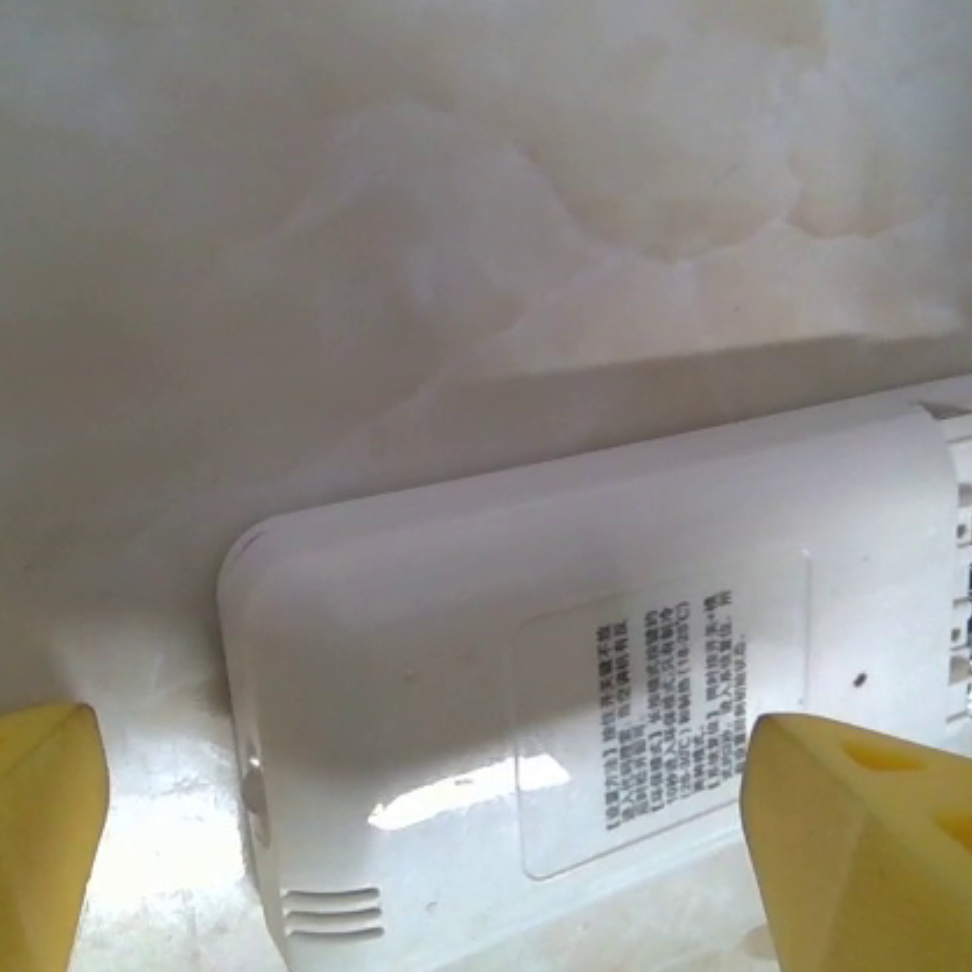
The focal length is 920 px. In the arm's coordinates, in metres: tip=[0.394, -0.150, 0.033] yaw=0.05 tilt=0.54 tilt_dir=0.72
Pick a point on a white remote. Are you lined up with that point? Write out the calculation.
White remote: at (597, 670)
Spot straight below the gripper: (425, 754)
Error right in the picture: about 0.020 m
Error up in the picture: about 0.006 m
Picture right, in the arm's axes = (cos(yaw), sin(yaw)) = (cos(0.05), sin(0.05)) = (0.999, 0.050)
Picture up, in the arm's axes = (-sin(yaw), cos(yaw)) = (-0.050, 0.999)
Move = error right * picture right + error up * picture up = 0.020 * (0.999, 0.050) + 0.006 * (-0.050, 0.999) = (0.020, 0.007) m
Target = tip + move = (0.394, -0.150) + (0.020, 0.007) = (0.414, -0.143) m
Length of the move = sqrt(0.020^2 + 0.007^2) = 0.021 m
Lined up (within 0.02 m)? 0.021 >= 0.02, so no
